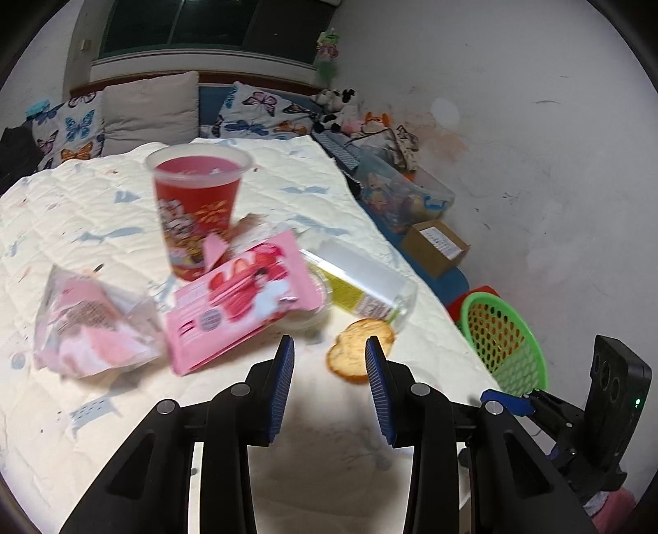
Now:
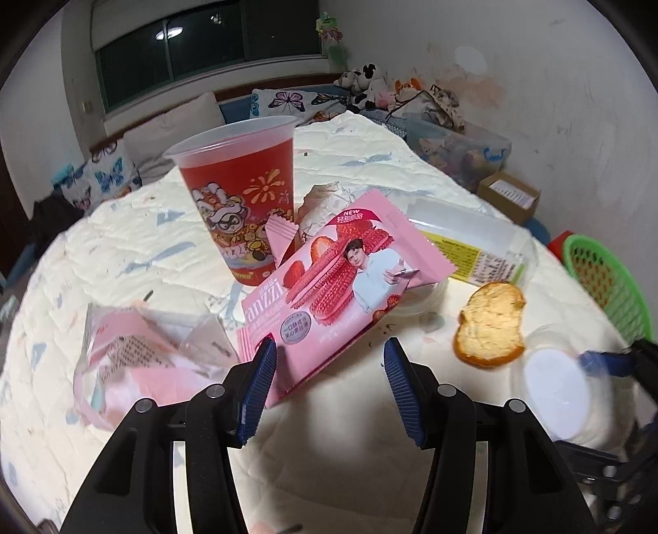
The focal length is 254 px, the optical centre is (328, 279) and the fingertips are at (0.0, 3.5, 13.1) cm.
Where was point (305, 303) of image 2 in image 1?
[221, 304]
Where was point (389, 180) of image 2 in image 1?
[316, 213]
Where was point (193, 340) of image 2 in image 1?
[134, 314]
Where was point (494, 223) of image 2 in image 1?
[388, 273]
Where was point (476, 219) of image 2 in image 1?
[371, 266]
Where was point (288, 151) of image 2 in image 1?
[237, 186]
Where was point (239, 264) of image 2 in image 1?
[178, 262]
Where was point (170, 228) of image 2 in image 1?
[125, 209]
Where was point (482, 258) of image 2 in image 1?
[365, 298]
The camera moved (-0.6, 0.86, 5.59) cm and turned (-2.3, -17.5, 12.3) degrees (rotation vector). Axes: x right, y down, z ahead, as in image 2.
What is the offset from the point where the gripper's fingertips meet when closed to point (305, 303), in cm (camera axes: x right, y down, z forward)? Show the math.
Same point in image 1: (221, 304)
Lens distortion: small
Corrected for the turn = (221, 304) rotated by (2.3, 17.5, -12.3) degrees = (310, 305)
Parallax in x = 310 − 305 = 5 px, too small to triangulate
Depth by eye ≈ 12.8 cm
Right of the camera = (x − centre x) × depth / focal length = (305 − 328) × 12.8 / 254 = -1.2 cm
Down from the camera = (y − centre y) × depth / focal length = (303 − 279) × 12.8 / 254 = 1.2 cm
From the fingertips = (right, down, depth) − fingertips = (-1.2, 1.2, 12.8) − (0.0, 3.5, 13.1) = (-1.2, -2.3, -0.3) cm
Would the fingertips close on that exact spot? no
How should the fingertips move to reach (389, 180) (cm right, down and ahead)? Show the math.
Same point in image 1: (316, 213)
Lens distortion: too large to triangulate
Depth by eye ≈ 30.7 cm
Right of the camera ≈ 8.0 cm
Down from the camera ≈ -13.0 cm
From the fingertips = (right, down, depth) − fingertips = (8.0, -13.0, 30.7) − (0.0, 3.5, 13.1) = (8.0, -16.5, 17.6) cm
Would the fingertips close on that exact spot? no
